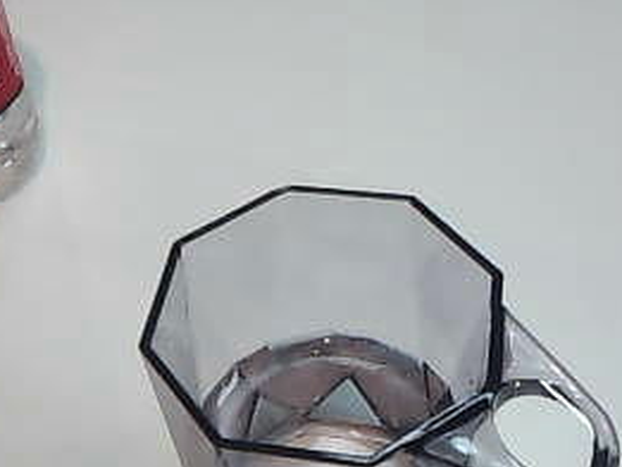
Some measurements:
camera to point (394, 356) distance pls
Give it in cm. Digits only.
29.6

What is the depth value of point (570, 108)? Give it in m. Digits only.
0.438

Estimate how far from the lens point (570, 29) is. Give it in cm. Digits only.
47.2

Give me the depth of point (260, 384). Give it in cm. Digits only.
29.7

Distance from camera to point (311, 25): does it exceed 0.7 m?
nope

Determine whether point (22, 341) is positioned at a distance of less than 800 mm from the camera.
yep

